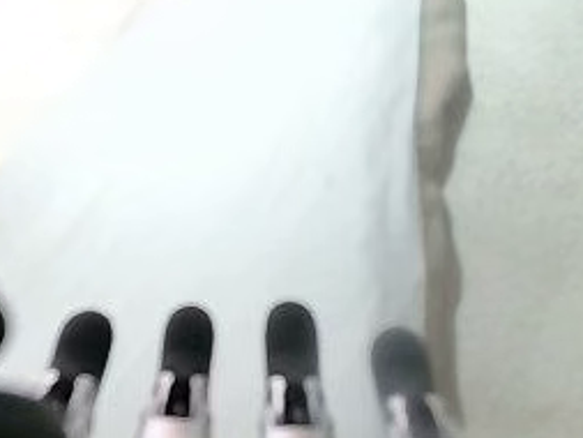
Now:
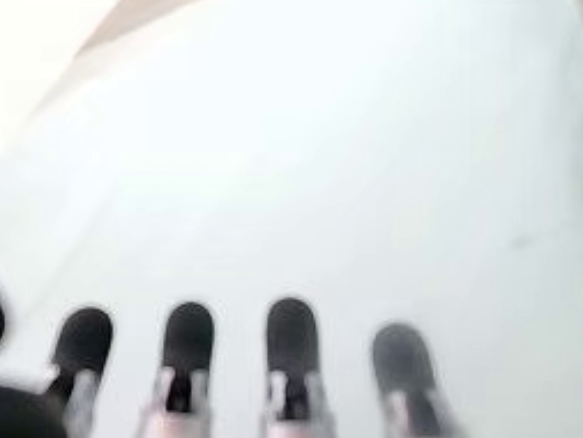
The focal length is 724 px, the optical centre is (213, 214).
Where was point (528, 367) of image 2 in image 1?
[323, 262]
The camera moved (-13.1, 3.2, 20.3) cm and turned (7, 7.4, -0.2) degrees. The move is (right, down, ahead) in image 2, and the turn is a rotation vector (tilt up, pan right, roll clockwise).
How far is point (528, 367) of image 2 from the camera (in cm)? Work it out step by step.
In image 1: (323, 262)
Lens distortion: small
With the camera's turn undone = (323, 262) rotated by (-7, -7.4, 0.2) degrees = (229, 351)
Disparity in x = 229 - 528 = -299 px
Pixels from centre = 229 - 213 = 16 px
Depth = (focal length · move right - pixels from centre · move ahead) / disparity = (724 · (-13.1) - 16 · 20.3) / (-299) = (-9484.4 - 324.8) / (-299) = -9809.2 / (-299) = 32.8 cm
